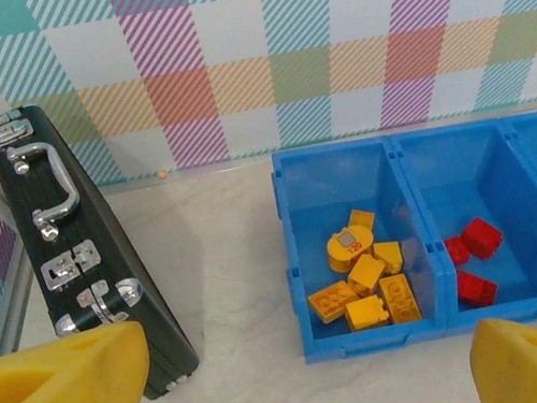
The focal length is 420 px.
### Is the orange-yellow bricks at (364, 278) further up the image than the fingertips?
Yes.

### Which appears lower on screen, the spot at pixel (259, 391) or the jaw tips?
The spot at pixel (259, 391) is lower in the photo.

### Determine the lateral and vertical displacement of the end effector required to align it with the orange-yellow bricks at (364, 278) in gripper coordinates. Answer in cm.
The sideways and vertical offset from the gripper's axis to the orange-yellow bricks at (364, 278) is 7.2 cm right and 25.0 cm down.

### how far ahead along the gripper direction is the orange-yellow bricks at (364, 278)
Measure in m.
Along the gripper's pointing direction, the orange-yellow bricks at (364, 278) lies ahead of the fingertips by 0.335 m.

